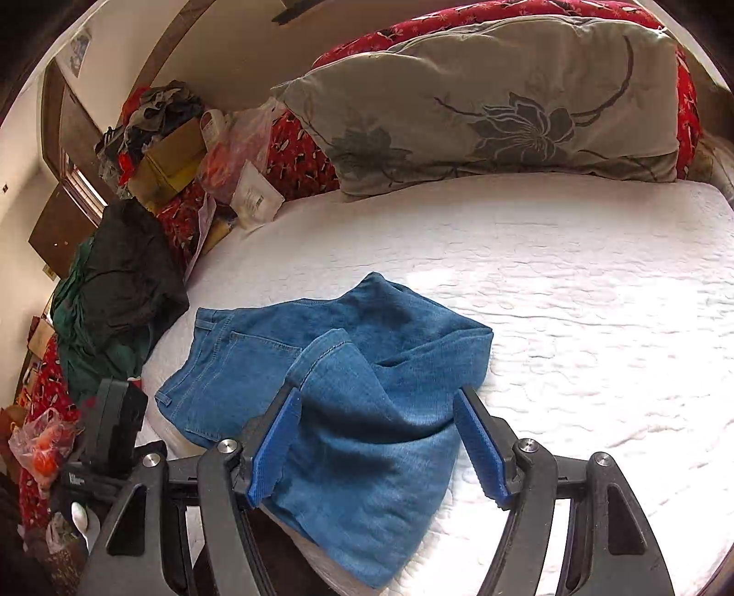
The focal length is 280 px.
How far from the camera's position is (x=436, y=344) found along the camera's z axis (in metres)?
0.219

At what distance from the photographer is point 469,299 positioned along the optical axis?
0.865 feet

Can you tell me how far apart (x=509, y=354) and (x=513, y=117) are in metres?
0.309

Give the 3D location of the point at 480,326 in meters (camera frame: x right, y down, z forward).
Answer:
(0.088, 0.010, 0.223)

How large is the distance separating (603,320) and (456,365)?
0.486 ft

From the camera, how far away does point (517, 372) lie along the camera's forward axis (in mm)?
211

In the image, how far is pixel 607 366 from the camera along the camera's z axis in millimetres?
173

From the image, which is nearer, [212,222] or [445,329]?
[445,329]

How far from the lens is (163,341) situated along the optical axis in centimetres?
54.0

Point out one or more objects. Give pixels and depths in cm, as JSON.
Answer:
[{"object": "folded denim", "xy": [358, 394], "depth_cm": 19.7}, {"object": "grey floral pillow", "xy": [495, 105], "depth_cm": 26.8}, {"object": "bed", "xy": [573, 294], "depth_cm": 21.9}]

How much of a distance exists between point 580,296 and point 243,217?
755mm

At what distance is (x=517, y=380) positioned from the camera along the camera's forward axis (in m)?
0.207

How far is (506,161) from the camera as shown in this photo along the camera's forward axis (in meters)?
0.354

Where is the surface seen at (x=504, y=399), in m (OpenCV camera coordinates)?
(0.106, 0.068, 0.204)

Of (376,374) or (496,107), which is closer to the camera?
(376,374)

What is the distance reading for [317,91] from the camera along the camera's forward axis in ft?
1.082

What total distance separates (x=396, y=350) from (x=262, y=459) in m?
0.180

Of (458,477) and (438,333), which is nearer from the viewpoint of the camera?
(458,477)
